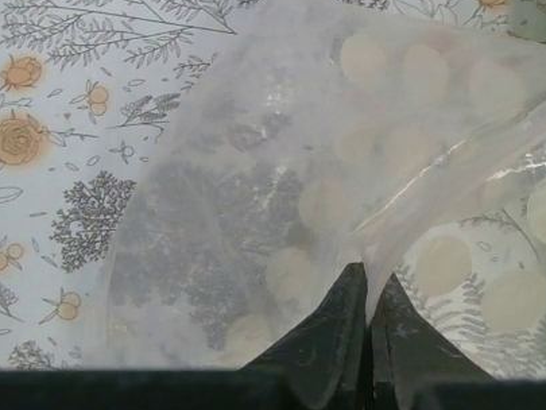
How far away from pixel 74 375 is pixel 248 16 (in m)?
0.326

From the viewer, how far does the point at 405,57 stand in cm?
32.3

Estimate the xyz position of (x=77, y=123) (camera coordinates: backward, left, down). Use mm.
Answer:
(-348, 107, -46)

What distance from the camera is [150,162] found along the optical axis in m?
0.341

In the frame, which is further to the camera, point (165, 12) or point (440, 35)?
point (165, 12)

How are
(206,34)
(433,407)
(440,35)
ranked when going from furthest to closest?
(206,34), (440,35), (433,407)

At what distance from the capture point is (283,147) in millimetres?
331

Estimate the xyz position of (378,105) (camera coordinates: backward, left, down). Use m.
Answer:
(-0.324, -0.060, -0.056)

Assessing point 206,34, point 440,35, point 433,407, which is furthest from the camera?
point 206,34

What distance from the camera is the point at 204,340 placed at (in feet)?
1.075

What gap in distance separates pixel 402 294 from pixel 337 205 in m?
0.206

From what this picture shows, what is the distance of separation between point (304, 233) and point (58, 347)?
5.75 inches

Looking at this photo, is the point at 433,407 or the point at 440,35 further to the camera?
the point at 440,35

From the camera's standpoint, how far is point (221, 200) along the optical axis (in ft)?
1.093

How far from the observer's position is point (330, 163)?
12.85 inches

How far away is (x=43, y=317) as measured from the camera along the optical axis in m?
0.341

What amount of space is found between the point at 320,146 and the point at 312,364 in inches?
9.93

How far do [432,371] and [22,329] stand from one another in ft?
1.011

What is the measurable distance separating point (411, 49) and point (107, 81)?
0.570 feet

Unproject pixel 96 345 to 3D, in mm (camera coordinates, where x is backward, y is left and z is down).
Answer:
(-335, 94, 77)

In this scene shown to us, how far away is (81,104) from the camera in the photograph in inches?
13.74

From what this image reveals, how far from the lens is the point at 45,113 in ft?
1.153
